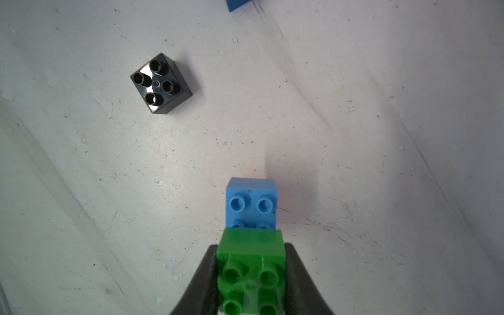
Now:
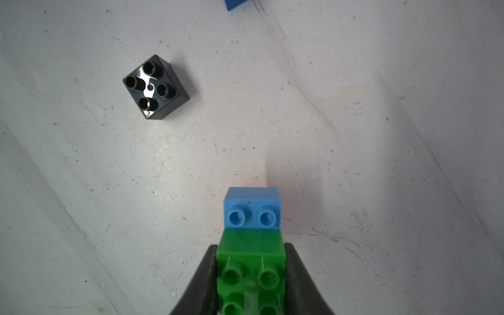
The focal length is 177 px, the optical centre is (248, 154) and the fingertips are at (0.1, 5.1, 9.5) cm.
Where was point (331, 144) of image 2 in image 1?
[324, 139]
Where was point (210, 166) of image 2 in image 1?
[211, 158]
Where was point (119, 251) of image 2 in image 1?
[125, 237]
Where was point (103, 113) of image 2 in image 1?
[111, 107]
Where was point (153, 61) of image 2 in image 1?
[159, 59]
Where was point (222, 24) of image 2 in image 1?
[224, 25]
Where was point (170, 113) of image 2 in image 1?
[174, 108]
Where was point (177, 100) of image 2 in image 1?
[181, 96]
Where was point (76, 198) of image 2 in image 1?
[85, 187]
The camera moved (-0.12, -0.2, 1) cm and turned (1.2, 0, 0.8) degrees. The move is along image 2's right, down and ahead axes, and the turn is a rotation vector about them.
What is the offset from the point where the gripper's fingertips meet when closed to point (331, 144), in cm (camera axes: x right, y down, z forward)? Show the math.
Same point in image 1: (324, 139)
Lens distortion: small
With the camera's turn undone = (324, 139) rotated by (-1.2, 0, -0.8) degrees = (324, 142)
Shift in x = 324 - 331 = -7 px, too small to triangulate
Estimated depth ≈ 14.6 cm
Right of the camera = (x - centre x) × depth / focal length = (331 - 248) × 14.6 / 177 = 6.8 cm
Down from the camera = (y - centre y) × depth / focal length = (144 - 154) × 14.6 / 177 = -0.8 cm
From the fingertips = (right, down, depth) - fingertips = (6.8, -0.8, 14.6) - (0.1, 5.1, 9.5) = (6.7, -5.9, 5.1) cm
Is that point where the fingertips would close? no
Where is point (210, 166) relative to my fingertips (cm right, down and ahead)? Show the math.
Same point in image 1: (211, 158)
Lens distortion: small
With the camera's turn undone = (211, 158) rotated by (-1.2, 0, -0.8) degrees = (211, 162)
Shift in y = 162 - 166 = -4 px, too small to triangulate
Estimated depth ≈ 15.4 cm
Right of the camera = (x - centre x) × depth / focal length = (210 - 248) × 15.4 / 177 = -3.3 cm
Down from the camera = (y - centre y) × depth / focal length = (166 - 154) × 15.4 / 177 = 1.0 cm
From the fingertips = (right, down, depth) - fingertips = (-3.3, 1.0, 15.4) - (0.1, 5.1, 9.5) = (-3.4, -4.1, 5.9) cm
Is that point where the fingertips would close? no
